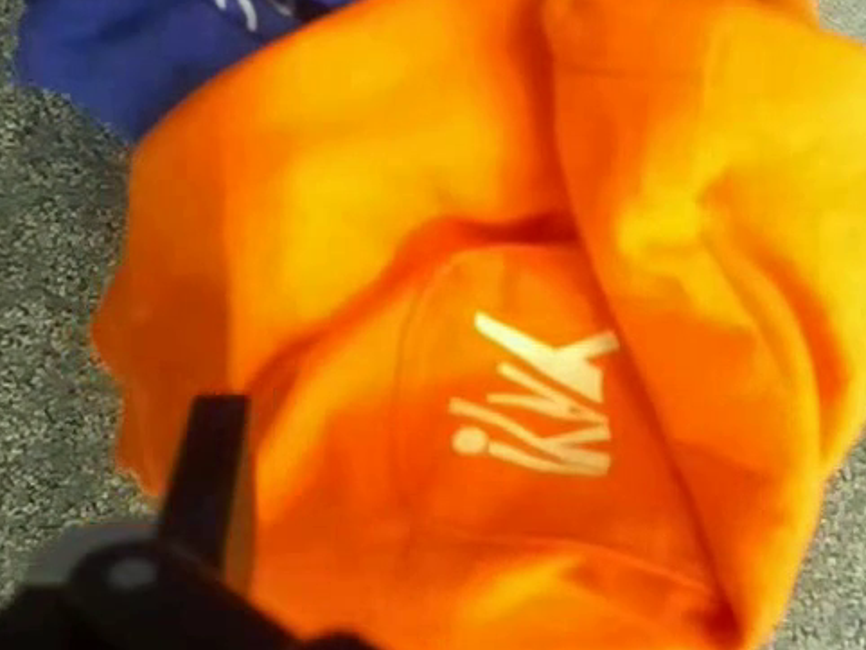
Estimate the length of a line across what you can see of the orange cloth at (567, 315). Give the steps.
True size ≈ 12.4 cm
Edge pixels: (157, 126), (849, 445)
Size in pixels = √((849 - 157)² + (445 - 126)²) = 762 px
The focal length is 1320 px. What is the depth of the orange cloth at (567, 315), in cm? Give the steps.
Depth = focal length × true size / size in pixels = 1320 × 12.4 / 762 = 21.5 cm
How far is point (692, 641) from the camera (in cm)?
19.9
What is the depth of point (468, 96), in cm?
21.3
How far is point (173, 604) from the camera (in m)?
0.111
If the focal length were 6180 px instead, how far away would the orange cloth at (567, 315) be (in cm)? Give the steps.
Depth = focal length × true size / size in pixels = 6180 × 12.4 / 762 = 100.6 cm
